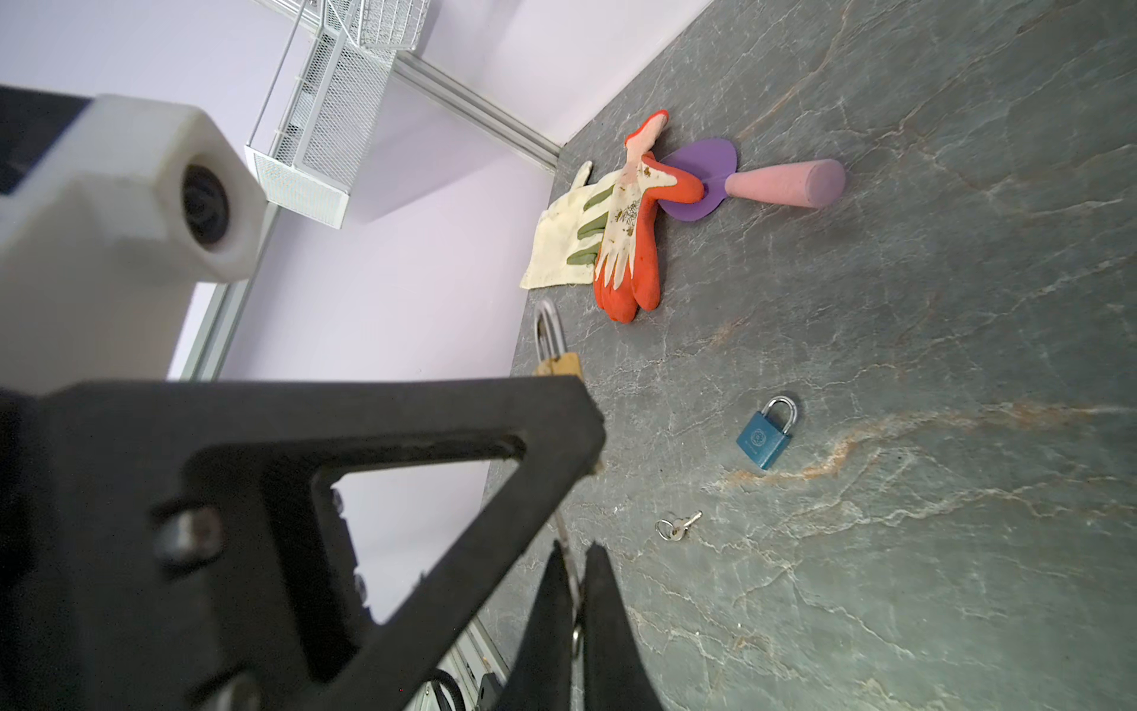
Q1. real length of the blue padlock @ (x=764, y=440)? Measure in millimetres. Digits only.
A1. 43

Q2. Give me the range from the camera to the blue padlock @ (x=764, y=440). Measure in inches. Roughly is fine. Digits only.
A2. 10

